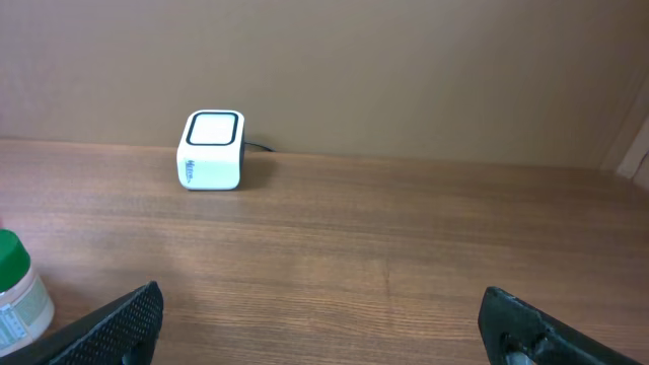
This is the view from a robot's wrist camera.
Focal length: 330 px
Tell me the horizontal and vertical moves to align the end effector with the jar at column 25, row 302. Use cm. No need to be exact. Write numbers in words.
Left by twenty-two centimetres, down by eleven centimetres.
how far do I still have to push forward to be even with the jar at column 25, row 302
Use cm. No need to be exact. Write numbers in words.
Eleven centimetres.
